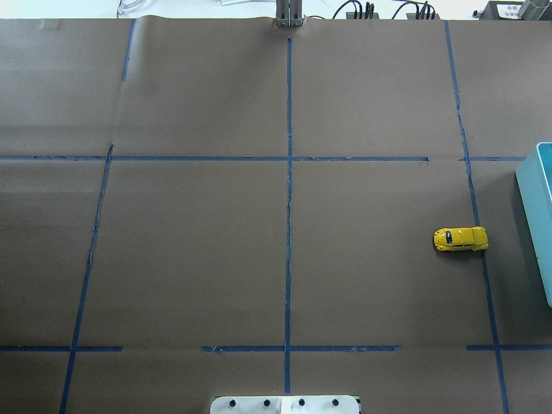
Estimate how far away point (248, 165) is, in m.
0.892
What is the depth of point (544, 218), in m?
0.780
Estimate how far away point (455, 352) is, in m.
0.758
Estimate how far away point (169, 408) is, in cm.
71.8
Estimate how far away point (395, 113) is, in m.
0.939
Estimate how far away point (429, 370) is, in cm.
74.6
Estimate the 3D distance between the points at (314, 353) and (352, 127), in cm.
49.9
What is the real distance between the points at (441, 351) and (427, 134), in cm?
46.9
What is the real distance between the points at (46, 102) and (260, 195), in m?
0.560
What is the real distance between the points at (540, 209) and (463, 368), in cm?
34.4
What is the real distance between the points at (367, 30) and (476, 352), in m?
0.792
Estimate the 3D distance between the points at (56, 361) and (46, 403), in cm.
7.0
